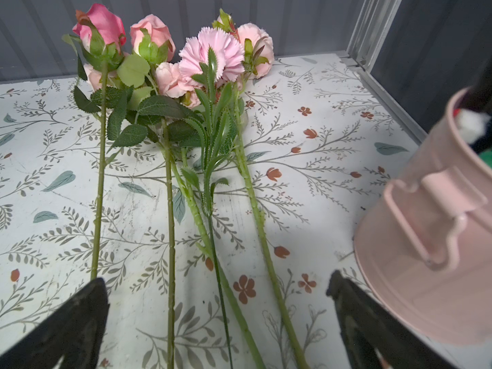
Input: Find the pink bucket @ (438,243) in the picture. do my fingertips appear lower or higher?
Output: Lower.
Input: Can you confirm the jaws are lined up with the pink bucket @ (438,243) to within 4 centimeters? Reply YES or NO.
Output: NO.
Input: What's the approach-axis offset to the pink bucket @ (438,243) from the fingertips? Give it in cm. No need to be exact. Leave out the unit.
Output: 2
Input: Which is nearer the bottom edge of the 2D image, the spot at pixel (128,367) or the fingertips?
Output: The spot at pixel (128,367).
